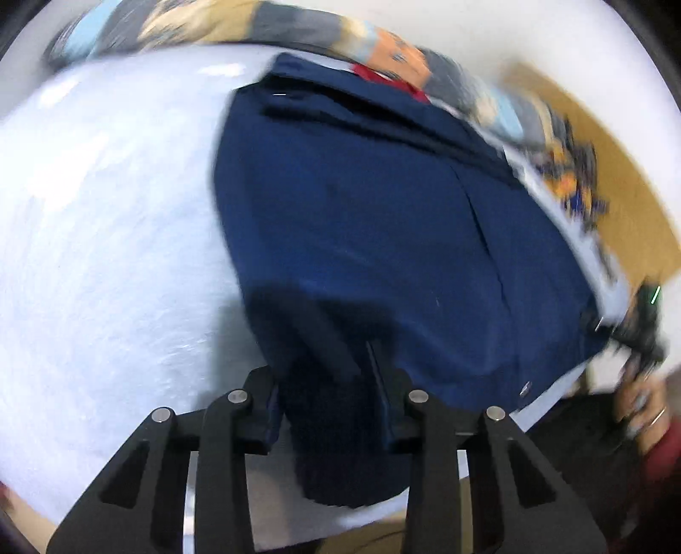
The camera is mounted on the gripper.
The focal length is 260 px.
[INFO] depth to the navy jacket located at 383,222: 0.170 metres
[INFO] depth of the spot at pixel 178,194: 0.135 metres
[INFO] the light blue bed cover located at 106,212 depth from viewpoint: 0.112 metres
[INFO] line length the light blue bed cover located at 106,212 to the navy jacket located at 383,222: 0.180 metres
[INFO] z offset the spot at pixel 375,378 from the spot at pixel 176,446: 0.032 metres
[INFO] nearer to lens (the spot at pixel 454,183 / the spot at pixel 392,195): the spot at pixel 392,195
